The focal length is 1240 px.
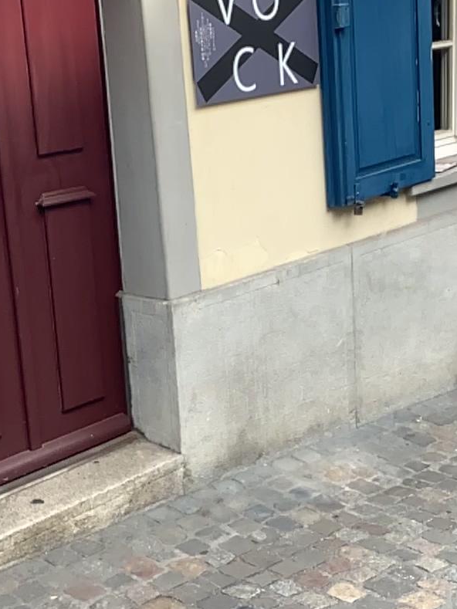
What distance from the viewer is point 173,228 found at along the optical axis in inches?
149

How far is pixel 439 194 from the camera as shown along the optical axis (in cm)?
483

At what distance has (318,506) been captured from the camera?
384 cm

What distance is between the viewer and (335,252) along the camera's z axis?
436 cm

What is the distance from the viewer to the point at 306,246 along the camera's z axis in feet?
14.0

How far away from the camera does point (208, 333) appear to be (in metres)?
3.93

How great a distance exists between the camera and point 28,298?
146 inches

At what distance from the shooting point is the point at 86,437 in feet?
12.9
